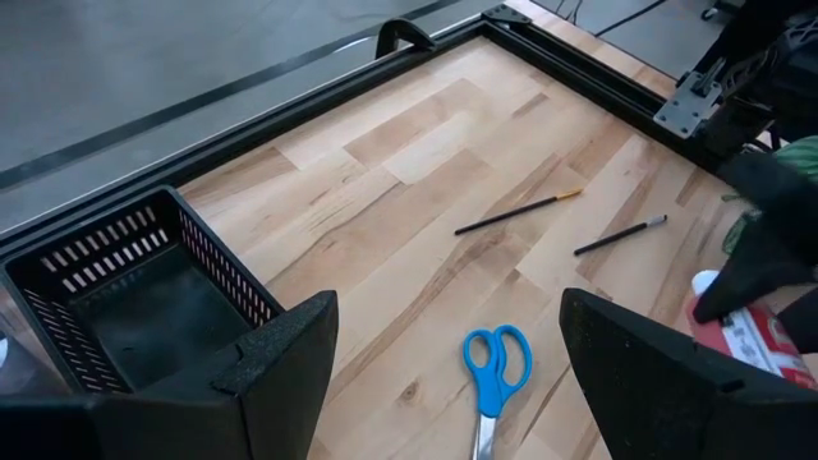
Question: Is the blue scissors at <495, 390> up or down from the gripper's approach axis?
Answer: You'd move down.

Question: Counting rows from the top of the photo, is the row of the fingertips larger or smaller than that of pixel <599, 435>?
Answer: The row number is smaller for the fingertips.

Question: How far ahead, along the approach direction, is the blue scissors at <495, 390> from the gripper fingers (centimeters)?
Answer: 15.6 cm from the fingertips.

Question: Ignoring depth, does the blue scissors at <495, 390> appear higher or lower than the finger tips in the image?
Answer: In the image, the blue scissors at <495, 390> appears lower than the finger tips.

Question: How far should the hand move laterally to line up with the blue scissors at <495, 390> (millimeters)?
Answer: Maybe 52 mm right.

